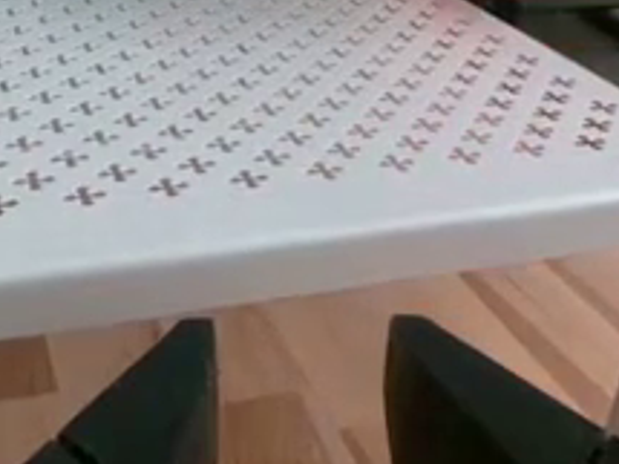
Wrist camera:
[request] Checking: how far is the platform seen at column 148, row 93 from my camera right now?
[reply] Roughly 21.1 cm from the viewpoint.
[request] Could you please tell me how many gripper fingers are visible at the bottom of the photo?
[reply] Two gripper fingers.
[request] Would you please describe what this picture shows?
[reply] A white surface with rows of small cross-shaped openings or marks sits above a wood-patterned surface, with two dark gripper fingers in the foreground.
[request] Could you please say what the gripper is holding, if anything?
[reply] The gripper does not appear to be holding anything.
